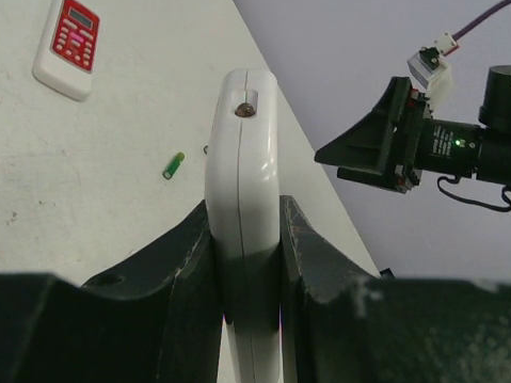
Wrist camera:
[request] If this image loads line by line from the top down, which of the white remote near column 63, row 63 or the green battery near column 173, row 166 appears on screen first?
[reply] the white remote
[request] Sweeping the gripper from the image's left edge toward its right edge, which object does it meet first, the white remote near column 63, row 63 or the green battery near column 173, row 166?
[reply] the white remote
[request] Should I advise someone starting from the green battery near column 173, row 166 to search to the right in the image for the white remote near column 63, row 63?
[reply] no
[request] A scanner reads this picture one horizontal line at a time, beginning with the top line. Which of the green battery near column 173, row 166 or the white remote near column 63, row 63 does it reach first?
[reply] the white remote
